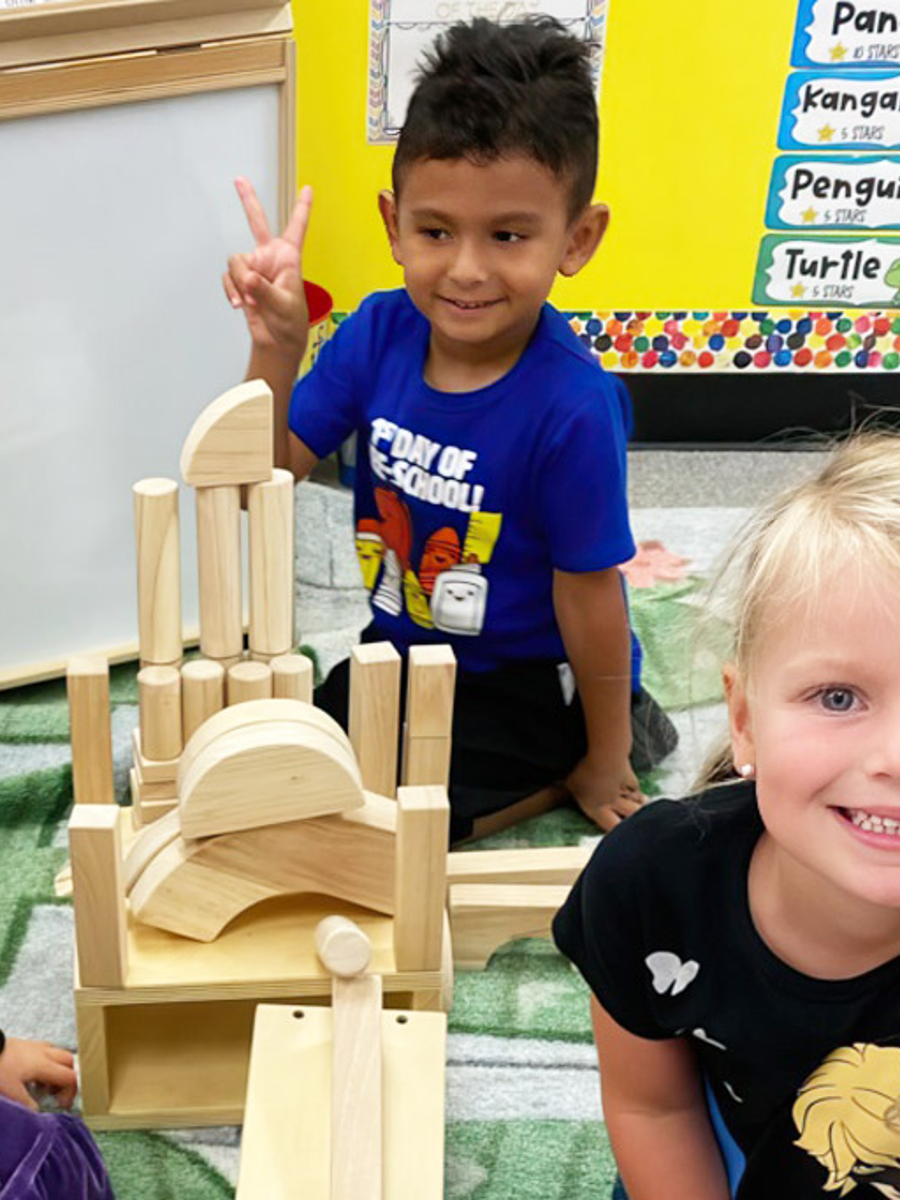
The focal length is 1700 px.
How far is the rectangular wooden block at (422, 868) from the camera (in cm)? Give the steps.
Endpoints: (422, 786), (422, 972)
True span: about 11.1 cm
Apparent span = 972 - 786 = 186 px
Distance = focal length * true span / apparent span = 1700 * 11.1 / 186 = 101.5 cm
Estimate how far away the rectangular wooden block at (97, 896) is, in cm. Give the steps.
Endpoints: (94, 803), (100, 989)
True span: about 11.0 cm
Apparent span = sqrt((100 - 94)^2 + (989 - 803)^2) = 186 px
Distance = focal length * true span / apparent span = 1700 * 11.0 / 186 = 100.5 cm
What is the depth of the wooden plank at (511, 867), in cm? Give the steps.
Endpoints: (447, 871), (585, 864)
True span: about 10.5 cm
Apparent span = sqrt((585 - 447)^2 + (871 - 864)^2) = 138 px
Distance = focal length * true span / apparent span = 1700 * 10.5 / 138 = 129.3 cm
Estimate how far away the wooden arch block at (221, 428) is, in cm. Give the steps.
Endpoints: (245, 382), (244, 486)
True span: about 6.2 cm
Apparent span = sqrt((245 - 244)^2 + (486 - 382)^2) = 104 px
Distance = focal length * true span / apparent span = 1700 * 6.2 / 104 = 101.3 cm
